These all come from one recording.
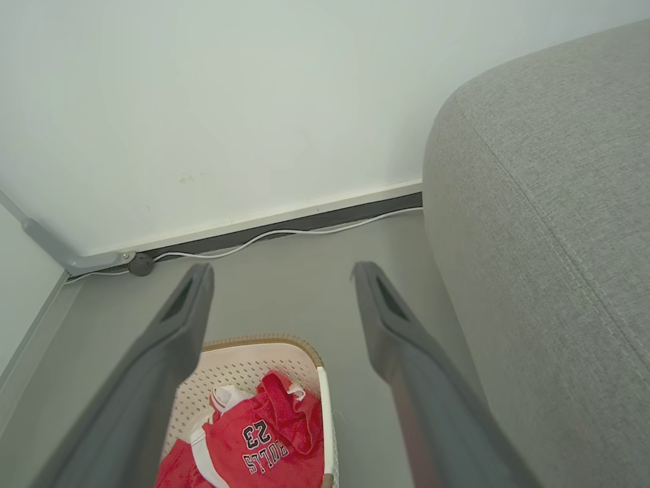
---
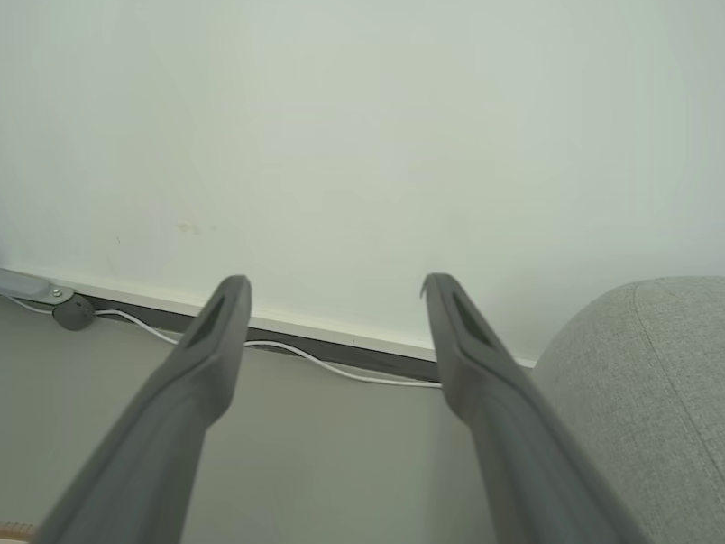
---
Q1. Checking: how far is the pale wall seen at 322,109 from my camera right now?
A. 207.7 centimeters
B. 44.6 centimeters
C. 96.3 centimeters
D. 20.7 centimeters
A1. B. 44.6 centimeters

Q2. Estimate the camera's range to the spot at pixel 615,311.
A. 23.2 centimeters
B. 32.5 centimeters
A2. B. 32.5 centimeters

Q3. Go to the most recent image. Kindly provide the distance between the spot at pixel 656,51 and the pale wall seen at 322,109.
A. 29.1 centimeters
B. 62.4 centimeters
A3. A. 29.1 centimeters

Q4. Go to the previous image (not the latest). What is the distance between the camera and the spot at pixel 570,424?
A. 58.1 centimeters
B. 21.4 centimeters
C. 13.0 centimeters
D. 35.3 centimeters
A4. B. 21.4 centimeters

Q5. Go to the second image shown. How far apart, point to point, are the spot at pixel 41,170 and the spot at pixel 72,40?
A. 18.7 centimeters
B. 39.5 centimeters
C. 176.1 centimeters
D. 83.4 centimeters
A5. A. 18.7 centimeters

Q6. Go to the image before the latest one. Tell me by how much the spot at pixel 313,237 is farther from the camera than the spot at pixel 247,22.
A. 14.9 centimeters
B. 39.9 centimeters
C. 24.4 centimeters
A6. C. 24.4 centimeters

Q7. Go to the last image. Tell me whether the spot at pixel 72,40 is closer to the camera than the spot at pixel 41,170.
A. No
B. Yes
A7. B. Yes

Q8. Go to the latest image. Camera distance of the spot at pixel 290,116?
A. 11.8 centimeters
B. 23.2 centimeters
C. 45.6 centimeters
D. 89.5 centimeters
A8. C. 45.6 centimeters

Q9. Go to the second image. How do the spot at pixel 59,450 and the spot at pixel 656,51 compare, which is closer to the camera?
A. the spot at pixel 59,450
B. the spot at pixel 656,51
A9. B. the spot at pixel 656,51

